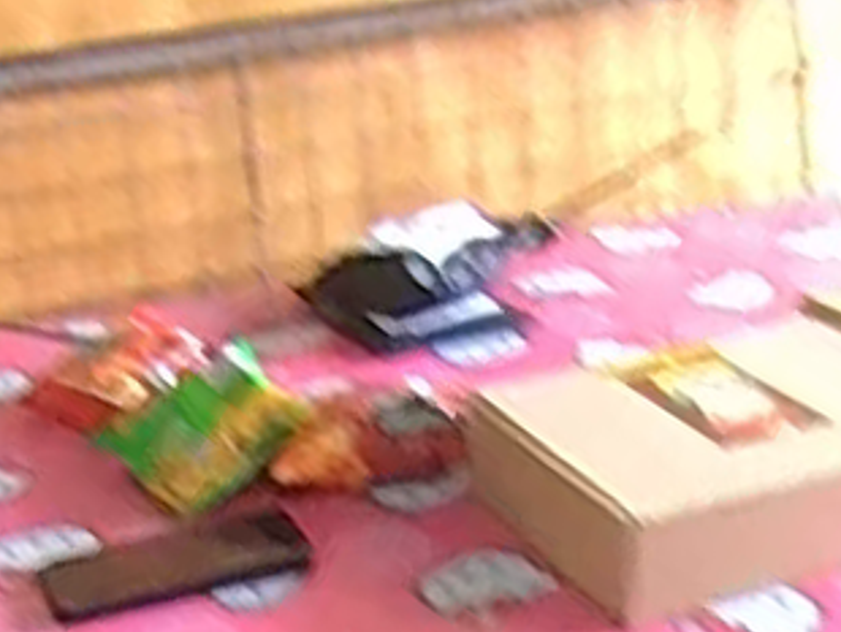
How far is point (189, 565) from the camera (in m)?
1.061
